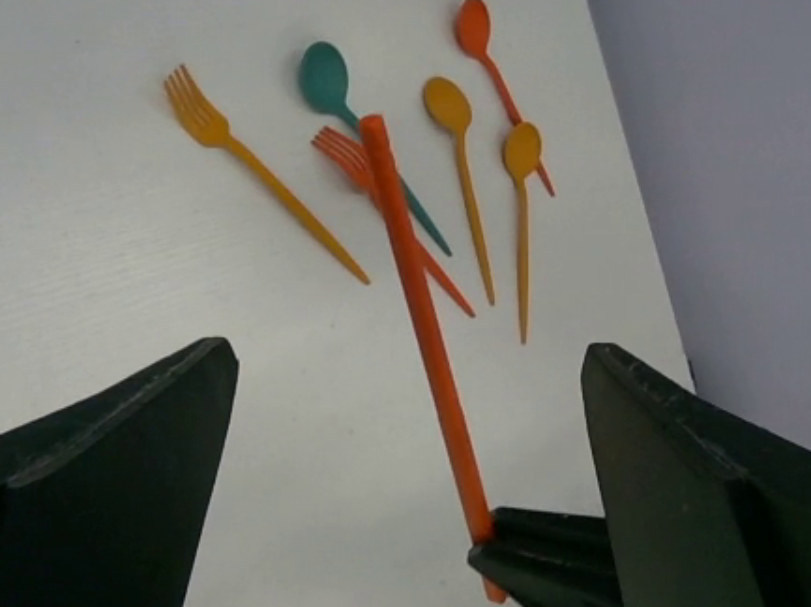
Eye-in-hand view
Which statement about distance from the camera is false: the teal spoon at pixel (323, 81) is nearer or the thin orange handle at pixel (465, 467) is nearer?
The teal spoon is nearer.
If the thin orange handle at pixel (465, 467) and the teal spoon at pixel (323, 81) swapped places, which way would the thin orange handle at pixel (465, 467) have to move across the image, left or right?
Left.
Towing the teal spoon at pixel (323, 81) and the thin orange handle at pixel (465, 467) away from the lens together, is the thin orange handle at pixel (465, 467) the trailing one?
Yes.
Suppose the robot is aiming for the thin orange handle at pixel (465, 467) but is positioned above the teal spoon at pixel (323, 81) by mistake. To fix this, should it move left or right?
Right.
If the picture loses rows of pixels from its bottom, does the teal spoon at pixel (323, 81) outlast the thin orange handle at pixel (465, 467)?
Yes.
